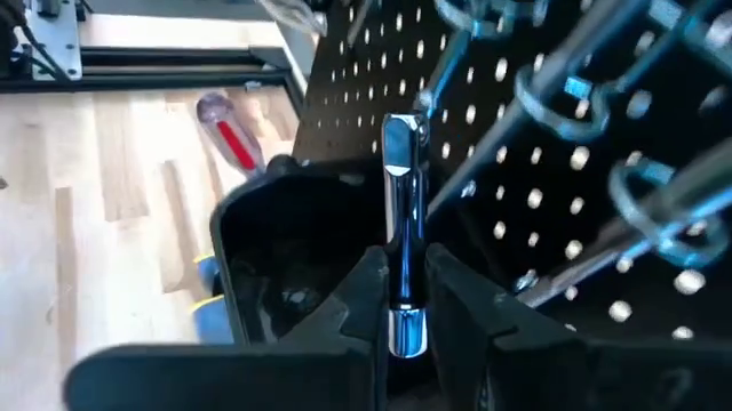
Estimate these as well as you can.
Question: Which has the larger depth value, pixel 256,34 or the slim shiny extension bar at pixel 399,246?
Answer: Pixel 256,34.

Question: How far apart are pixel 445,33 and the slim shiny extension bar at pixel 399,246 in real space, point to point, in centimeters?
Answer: Around 13.1cm.

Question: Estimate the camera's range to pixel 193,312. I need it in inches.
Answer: Around 15.0in.

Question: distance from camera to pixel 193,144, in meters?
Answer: Around 0.503m.

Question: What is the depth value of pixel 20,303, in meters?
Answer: Around 0.342m.

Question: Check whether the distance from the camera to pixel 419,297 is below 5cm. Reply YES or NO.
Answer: NO.

